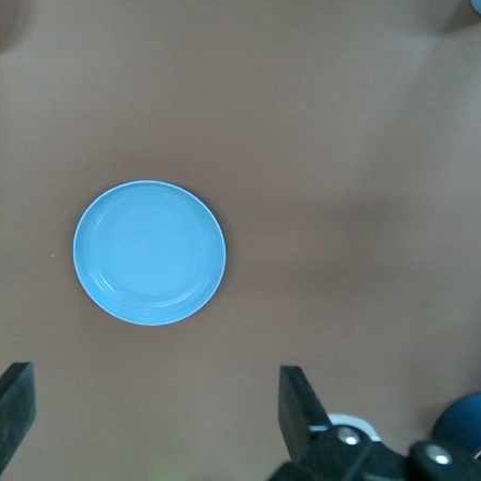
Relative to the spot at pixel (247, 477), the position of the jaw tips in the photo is higher.
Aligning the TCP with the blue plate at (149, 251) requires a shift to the left.
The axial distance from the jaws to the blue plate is 397 mm.
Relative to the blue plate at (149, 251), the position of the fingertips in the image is lower.
